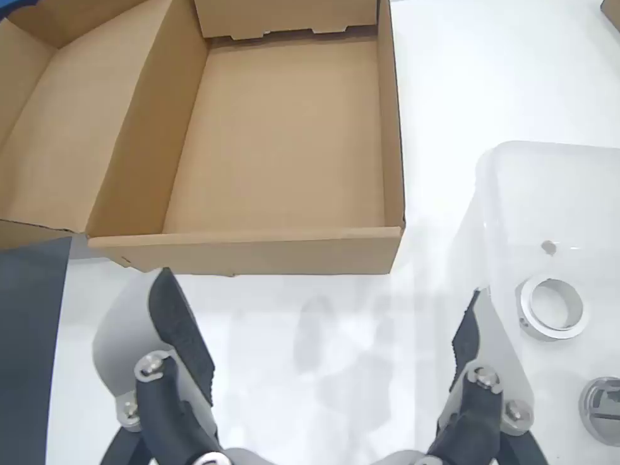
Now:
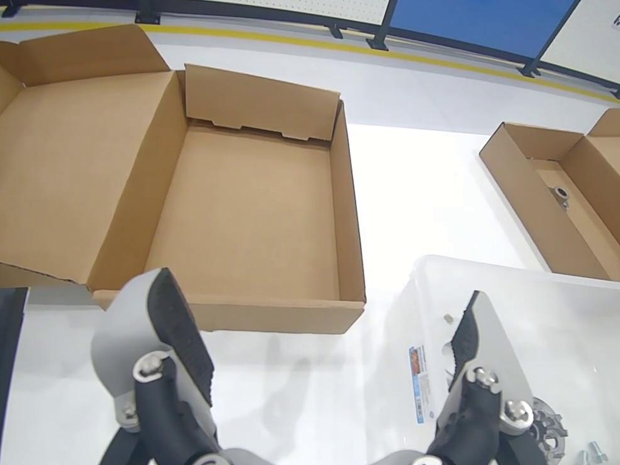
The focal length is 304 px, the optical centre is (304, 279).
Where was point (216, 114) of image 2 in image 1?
[234, 26]
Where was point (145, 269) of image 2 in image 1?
[165, 217]
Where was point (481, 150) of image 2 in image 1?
[603, 1]
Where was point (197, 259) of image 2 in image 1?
[219, 196]
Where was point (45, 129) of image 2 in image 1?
[67, 85]
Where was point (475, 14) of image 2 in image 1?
out of view
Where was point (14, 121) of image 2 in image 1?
[46, 86]
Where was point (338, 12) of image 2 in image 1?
out of view
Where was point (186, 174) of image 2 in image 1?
[207, 104]
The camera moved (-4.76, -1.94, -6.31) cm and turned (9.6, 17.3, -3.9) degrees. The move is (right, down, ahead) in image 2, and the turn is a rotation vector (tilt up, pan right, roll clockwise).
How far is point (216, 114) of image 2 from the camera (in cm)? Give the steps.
Match in image 1: (234, 26)
Lens distortion: too large to triangulate
Depth by eye ≈ 40.9 cm
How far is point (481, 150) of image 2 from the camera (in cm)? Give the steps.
Match in image 1: (603, 1)
Lens distortion: too large to triangulate
Depth by eye ≈ 53.0 cm
